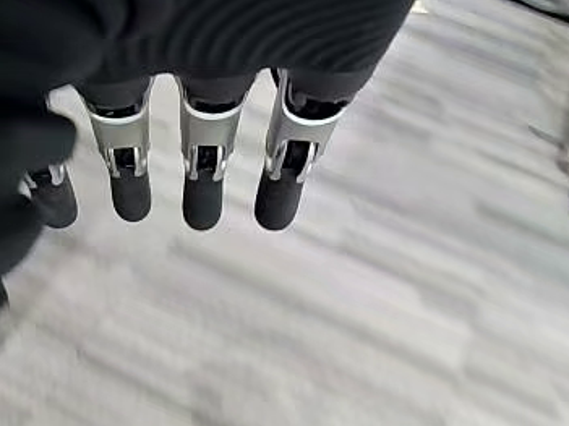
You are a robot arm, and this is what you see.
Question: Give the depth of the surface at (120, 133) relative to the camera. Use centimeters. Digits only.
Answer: 14.9

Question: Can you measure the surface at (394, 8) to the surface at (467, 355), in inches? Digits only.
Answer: 27.7

